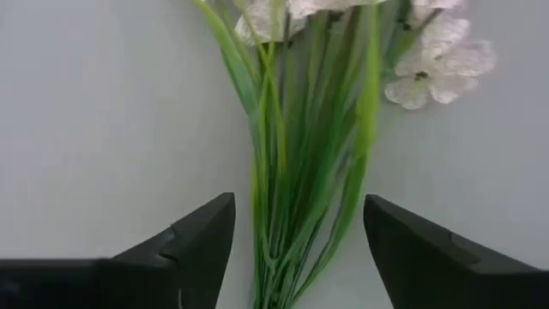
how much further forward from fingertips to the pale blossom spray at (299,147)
About 0.8 cm.
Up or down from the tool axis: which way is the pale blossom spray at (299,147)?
Up.
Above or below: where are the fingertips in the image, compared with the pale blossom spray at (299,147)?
Below.
